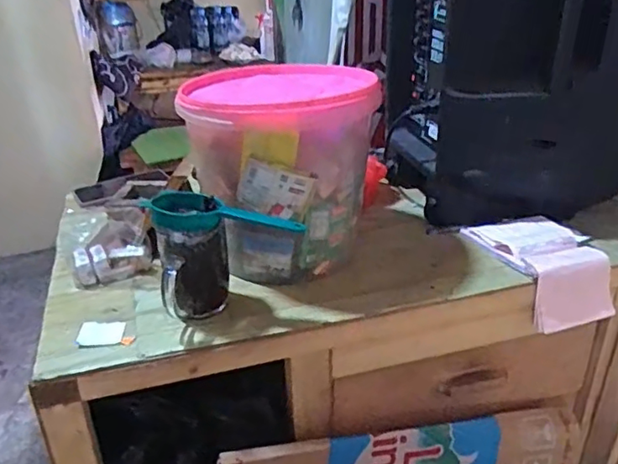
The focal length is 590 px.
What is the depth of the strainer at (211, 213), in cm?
69.2
